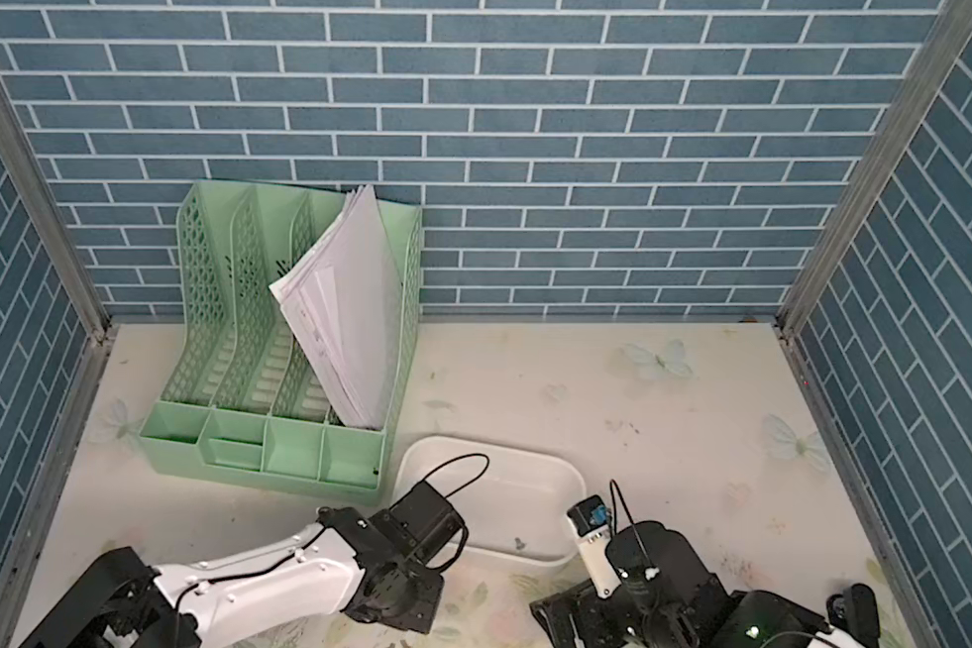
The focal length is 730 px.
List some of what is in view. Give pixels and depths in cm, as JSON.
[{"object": "white paper stack", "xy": [340, 299], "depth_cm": 92.3}]
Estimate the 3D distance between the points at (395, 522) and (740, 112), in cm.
73.5
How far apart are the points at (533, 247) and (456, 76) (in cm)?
31.3
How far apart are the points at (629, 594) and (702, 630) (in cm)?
6.3
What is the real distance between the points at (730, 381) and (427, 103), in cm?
64.0
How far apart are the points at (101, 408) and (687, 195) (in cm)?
94.2
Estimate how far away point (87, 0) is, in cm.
86.8
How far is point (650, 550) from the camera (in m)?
0.609
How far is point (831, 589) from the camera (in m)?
0.934
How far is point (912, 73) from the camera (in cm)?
93.9
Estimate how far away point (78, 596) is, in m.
0.474
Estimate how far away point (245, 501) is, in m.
1.002
